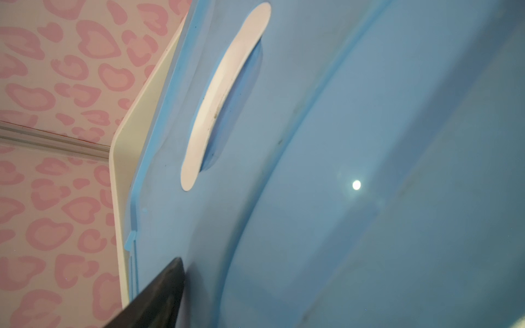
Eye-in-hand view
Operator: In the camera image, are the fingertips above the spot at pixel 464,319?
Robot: yes
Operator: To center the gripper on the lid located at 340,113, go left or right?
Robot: right
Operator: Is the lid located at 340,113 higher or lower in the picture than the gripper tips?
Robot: higher
